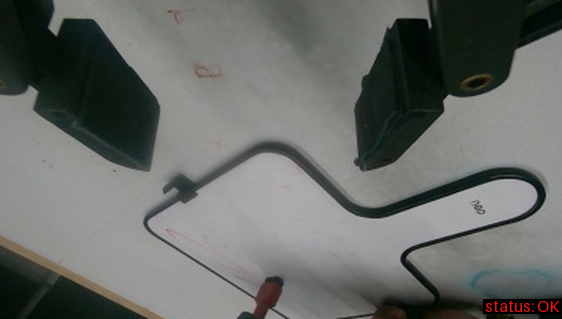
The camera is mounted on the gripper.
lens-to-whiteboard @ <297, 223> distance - 217 millimeters
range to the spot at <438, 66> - 64 millimeters
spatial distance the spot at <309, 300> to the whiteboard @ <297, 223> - 119 millimeters
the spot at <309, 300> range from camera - 295 millimeters
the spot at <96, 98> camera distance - 75 millimeters
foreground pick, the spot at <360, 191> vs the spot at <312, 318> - The spot at <360, 191>
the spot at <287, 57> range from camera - 142 millimeters
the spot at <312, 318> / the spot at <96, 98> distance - 313 millimeters
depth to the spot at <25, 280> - 1327 millimeters
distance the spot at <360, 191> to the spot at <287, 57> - 92 millimeters
